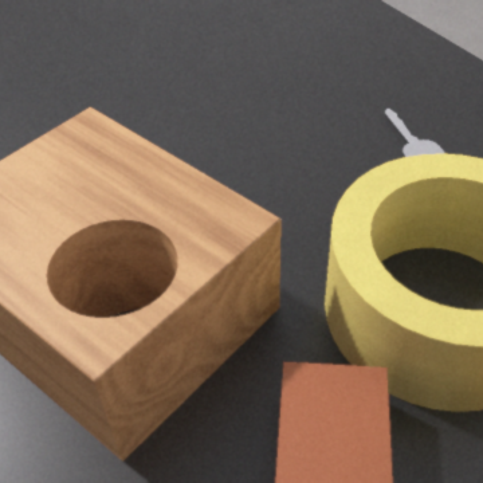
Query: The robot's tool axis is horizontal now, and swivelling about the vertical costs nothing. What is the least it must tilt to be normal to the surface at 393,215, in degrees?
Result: 0
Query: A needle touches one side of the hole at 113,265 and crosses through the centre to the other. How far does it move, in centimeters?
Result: 4.9
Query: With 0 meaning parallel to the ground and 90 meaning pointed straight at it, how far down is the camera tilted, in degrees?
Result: 47
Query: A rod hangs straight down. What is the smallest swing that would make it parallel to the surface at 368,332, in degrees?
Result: 0
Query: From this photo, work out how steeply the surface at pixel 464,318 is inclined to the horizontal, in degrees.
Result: 0
